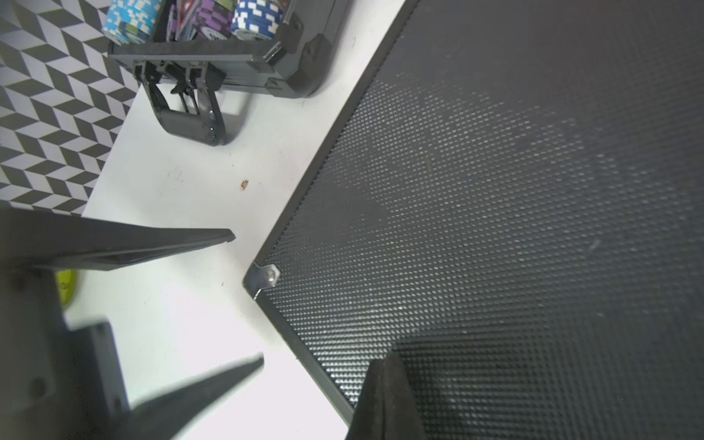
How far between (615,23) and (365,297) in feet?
0.468

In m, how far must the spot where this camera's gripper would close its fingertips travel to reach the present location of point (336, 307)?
0.029

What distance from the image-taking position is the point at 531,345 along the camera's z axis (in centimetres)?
8.3

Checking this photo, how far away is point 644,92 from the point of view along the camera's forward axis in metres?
0.089

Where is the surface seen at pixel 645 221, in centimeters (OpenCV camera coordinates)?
(9.4, -0.2, 8.1)

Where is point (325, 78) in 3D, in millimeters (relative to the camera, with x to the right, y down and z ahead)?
(-27, -117, 207)

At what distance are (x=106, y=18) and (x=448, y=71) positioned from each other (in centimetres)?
42.9

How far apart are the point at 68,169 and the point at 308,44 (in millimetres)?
520

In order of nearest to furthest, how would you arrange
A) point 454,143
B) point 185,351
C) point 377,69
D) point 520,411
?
point 520,411 < point 454,143 < point 377,69 < point 185,351

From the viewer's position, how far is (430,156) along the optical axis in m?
0.110

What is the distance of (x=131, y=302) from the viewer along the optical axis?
282 millimetres

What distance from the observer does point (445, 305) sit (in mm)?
95

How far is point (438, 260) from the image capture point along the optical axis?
9.9cm

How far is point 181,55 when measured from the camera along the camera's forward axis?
22.6 cm

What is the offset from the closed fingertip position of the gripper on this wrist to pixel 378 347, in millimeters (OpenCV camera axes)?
(3, -5, 7)

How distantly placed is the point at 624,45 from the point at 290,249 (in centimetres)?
16.3

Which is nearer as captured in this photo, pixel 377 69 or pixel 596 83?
pixel 596 83

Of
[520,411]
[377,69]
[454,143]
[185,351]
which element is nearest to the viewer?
[520,411]

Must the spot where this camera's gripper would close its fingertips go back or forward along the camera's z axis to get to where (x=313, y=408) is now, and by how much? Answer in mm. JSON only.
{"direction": "forward", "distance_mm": 64}

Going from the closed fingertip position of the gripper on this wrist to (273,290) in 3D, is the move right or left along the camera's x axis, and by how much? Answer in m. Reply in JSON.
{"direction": "left", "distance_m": 0.051}

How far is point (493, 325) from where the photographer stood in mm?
88

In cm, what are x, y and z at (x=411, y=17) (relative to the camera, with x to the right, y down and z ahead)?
(2.9, -10.6, 13.4)

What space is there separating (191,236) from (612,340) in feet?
0.664

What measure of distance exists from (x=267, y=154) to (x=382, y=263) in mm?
167

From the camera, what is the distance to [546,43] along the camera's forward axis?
0.333ft

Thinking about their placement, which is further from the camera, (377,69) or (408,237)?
(377,69)

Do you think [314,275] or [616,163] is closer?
[616,163]
